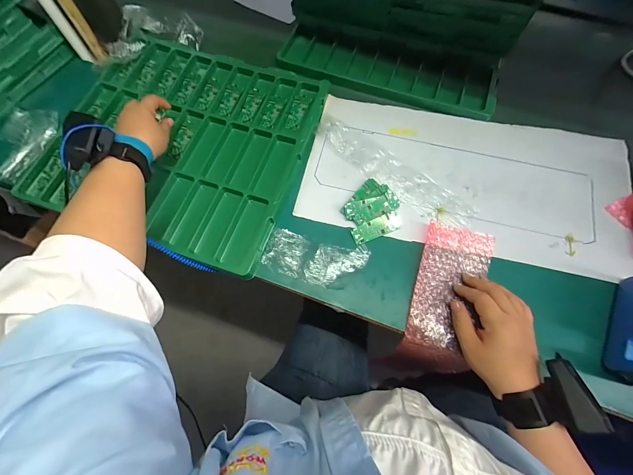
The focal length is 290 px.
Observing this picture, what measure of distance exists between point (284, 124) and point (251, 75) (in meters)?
0.120

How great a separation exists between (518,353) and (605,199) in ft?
1.005

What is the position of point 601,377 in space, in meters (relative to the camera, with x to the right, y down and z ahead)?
(0.355, 0.174, 0.364)

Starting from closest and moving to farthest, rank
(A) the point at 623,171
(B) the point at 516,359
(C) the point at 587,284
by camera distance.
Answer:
(B) the point at 516,359 < (C) the point at 587,284 < (A) the point at 623,171

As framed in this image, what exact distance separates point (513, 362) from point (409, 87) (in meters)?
0.453

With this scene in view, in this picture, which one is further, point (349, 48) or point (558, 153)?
point (349, 48)

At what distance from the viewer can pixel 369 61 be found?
0.545 meters

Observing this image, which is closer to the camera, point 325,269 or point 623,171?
point 325,269

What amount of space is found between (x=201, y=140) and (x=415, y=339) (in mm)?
451

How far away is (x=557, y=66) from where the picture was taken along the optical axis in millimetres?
652

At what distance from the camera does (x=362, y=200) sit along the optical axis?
1.445 ft

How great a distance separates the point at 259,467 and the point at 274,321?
2.544ft

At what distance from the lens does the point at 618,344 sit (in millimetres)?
360

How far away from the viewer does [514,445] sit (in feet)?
0.932

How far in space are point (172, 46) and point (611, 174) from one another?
2.585ft

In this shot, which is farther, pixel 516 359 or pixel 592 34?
pixel 592 34

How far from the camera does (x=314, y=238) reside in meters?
0.437

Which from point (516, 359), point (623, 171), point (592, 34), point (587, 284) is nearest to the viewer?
point (516, 359)

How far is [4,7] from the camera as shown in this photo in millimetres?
461

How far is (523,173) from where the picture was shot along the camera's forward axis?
0.471 metres

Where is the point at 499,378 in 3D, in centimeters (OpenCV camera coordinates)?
(20.8, 15.9, 33.1)

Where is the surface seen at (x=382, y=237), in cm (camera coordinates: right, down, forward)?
(9.7, 0.0, 43.1)

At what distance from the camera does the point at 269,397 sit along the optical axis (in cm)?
49.0
